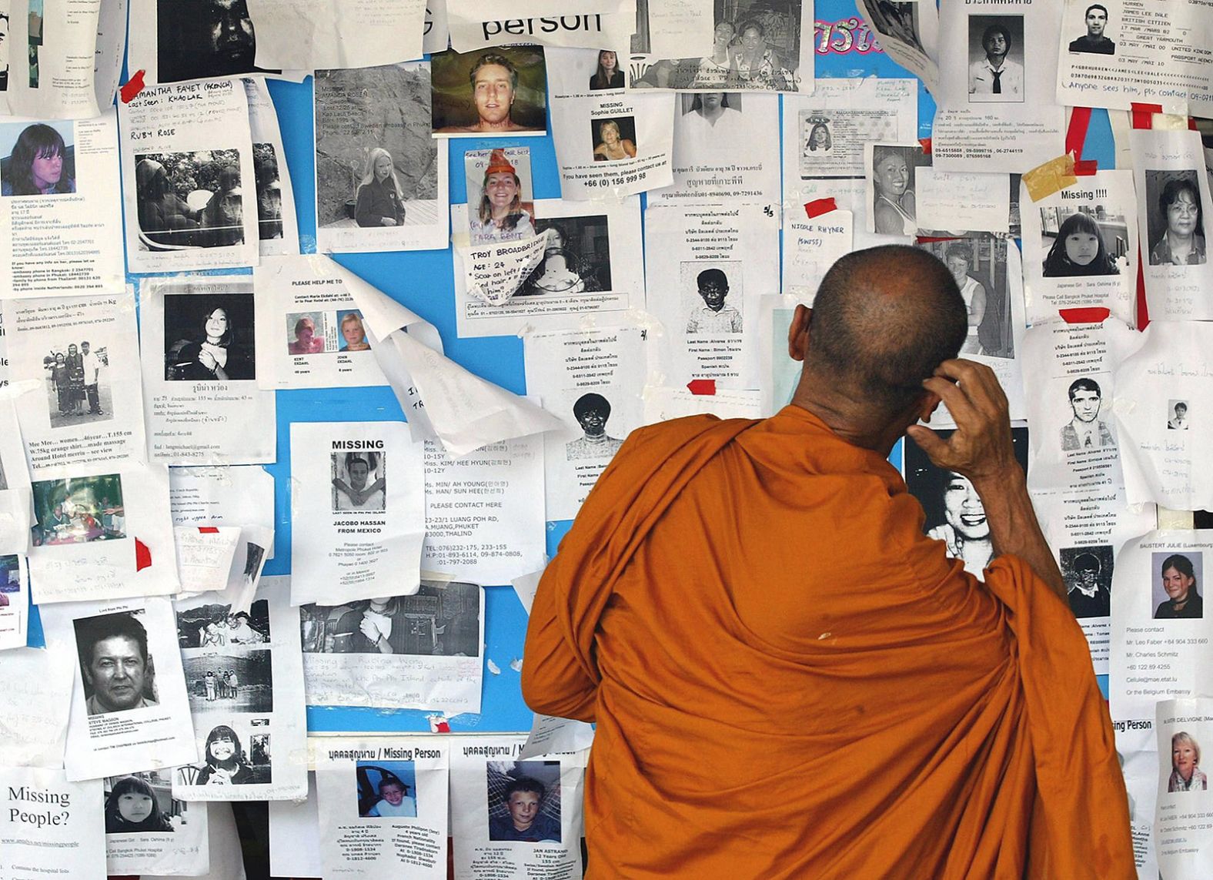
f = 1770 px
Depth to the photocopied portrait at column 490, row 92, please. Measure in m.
2.7
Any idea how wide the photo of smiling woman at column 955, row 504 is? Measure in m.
0.2
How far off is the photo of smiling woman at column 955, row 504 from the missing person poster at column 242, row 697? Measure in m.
1.1
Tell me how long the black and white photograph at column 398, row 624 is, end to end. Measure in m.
0.3
